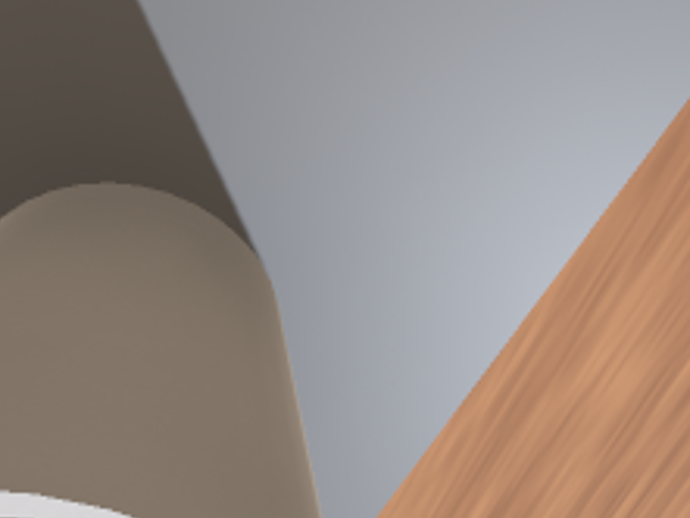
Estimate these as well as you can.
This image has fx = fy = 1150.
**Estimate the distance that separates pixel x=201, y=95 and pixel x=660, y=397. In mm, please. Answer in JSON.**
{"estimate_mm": 90}

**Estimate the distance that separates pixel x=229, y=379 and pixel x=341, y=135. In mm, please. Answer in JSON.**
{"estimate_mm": 49}

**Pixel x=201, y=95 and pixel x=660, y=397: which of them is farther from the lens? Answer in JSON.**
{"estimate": "pixel x=660, y=397"}

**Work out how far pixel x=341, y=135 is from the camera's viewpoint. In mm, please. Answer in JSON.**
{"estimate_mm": 165}

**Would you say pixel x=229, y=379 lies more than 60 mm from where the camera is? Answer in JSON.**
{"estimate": true}

